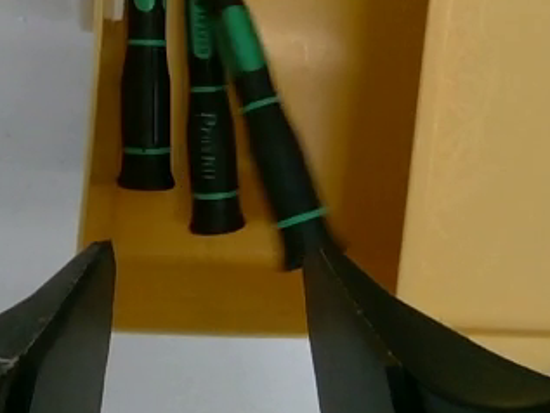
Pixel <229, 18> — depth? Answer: Around 211 millimetres.
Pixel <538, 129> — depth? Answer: Around 186 millimetres.
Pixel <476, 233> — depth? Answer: Around 190 millimetres.
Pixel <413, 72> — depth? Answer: Around 181 millimetres.
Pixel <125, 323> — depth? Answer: Around 208 millimetres.
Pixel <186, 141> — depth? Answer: Around 227 millimetres.
